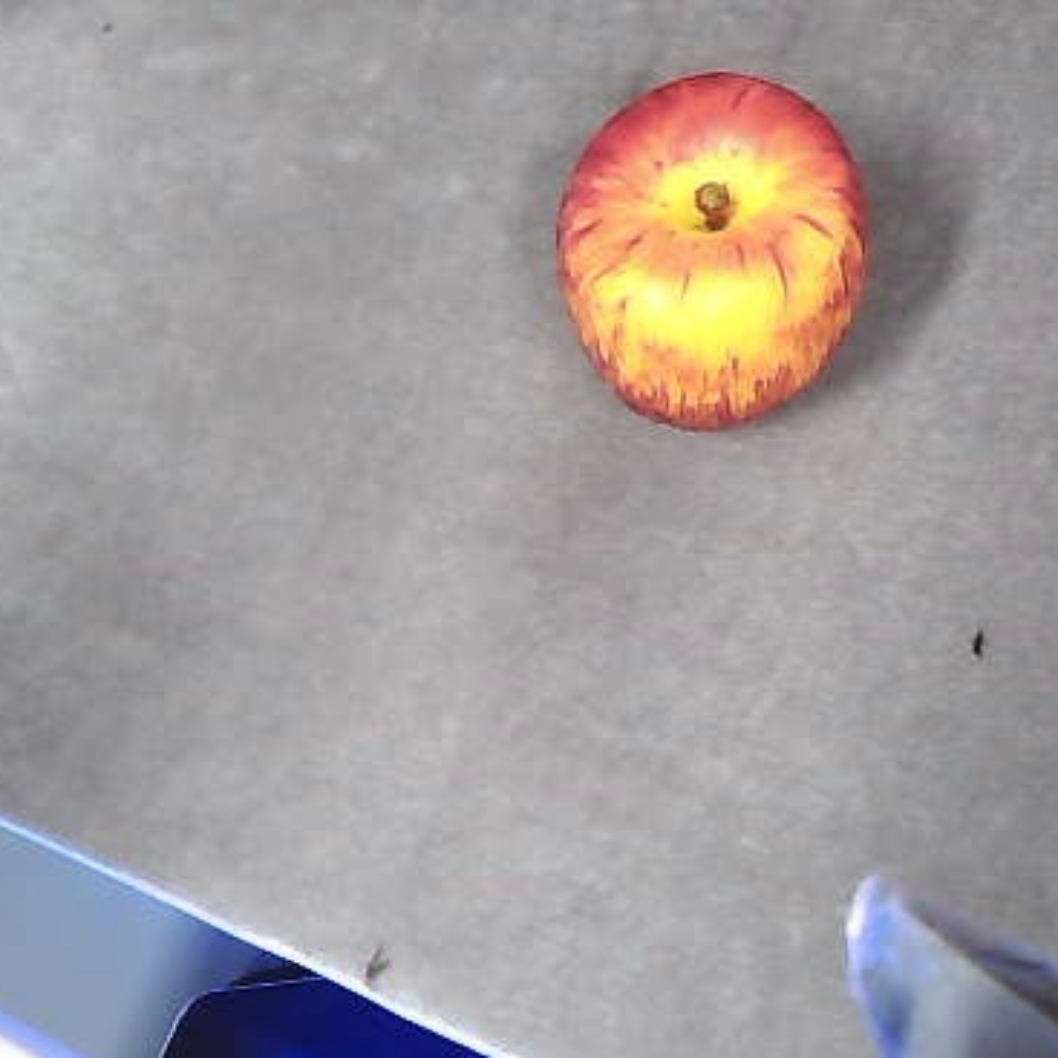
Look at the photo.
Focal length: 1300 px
The apple @ (710, 255) sits 27.6 cm from the camera.
The estimated width of the apple @ (710, 255) is 6.7 cm.
